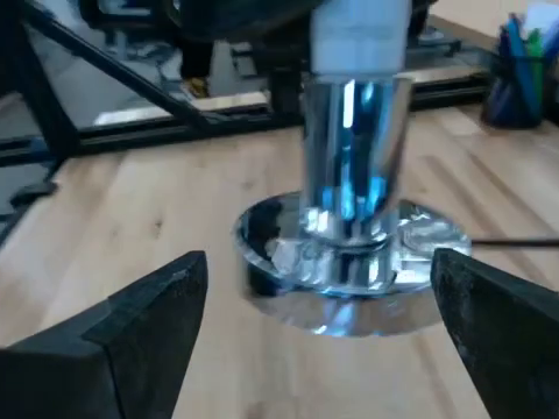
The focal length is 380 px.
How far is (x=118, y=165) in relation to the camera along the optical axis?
0.559 metres

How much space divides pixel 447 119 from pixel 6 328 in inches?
23.68

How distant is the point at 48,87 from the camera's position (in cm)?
54.1

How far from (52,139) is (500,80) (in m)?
0.660

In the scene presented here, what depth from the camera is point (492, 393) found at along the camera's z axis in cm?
8.1

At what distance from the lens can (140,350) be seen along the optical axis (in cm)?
6.7

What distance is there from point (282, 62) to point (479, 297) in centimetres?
51.7

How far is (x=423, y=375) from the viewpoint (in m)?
0.258

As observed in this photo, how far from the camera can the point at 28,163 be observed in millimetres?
593

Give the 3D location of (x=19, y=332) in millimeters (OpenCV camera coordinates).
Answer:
(-226, 107, 327)

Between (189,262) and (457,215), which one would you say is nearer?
(189,262)

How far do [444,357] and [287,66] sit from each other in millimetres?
439

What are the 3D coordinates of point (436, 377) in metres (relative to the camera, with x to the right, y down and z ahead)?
(0.107, 0.115, 0.255)

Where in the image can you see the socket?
(349, 199)

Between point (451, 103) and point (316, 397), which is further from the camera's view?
point (451, 103)

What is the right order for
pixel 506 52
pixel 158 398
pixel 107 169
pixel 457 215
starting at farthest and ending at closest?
1. pixel 107 169
2. pixel 506 52
3. pixel 457 215
4. pixel 158 398

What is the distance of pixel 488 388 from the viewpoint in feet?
0.270

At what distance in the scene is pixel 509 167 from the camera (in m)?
0.449
